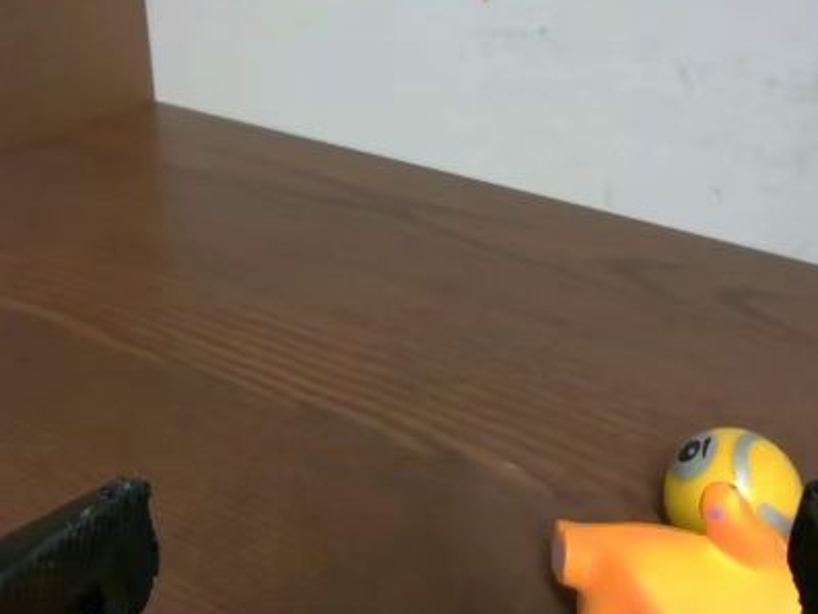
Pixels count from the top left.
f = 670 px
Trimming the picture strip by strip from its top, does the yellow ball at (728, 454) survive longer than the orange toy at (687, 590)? No.
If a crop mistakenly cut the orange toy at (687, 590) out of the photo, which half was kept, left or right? Left.
